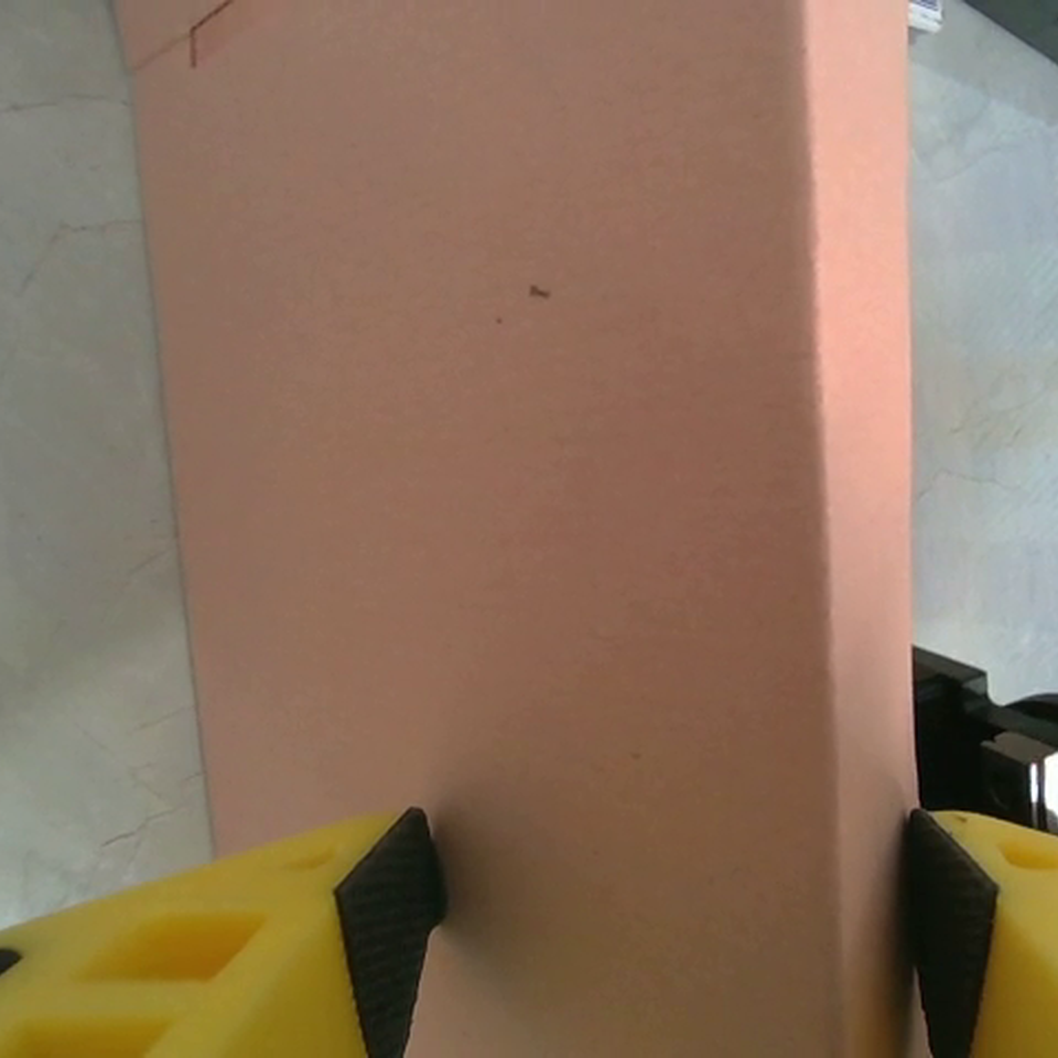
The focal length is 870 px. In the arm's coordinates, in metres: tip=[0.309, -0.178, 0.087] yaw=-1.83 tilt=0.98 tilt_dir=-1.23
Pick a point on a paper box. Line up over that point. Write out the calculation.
Paper box: at (516, 441)
Spot straight below the gripper: (665, 859)
Error right in the image ≈ -0.019 m
Error up in the image ≈ 0.044 m
Image right, in the arm's axes = (cos(yaw), sin(yaw)) = (cos(-1.83), sin(-1.83)) = (-0.256, -0.967)
Image up, in the arm's axes = (-sin(yaw), cos(yaw)) = (0.967, -0.256)
Move = error right × image right + error up × image up = -0.019 × (-0.256, -0.967) + 0.044 × (0.967, -0.256) = (0.047, 0.007) m
New position = tip + move = (0.309, -0.178) + (0.047, 0.007) = (0.356, -0.171) m
Distance to move = √(0.047² + 0.007²) = 0.048 m
Lined up already (within 0.02 m)? 0.048 ≥ 0.02, so no
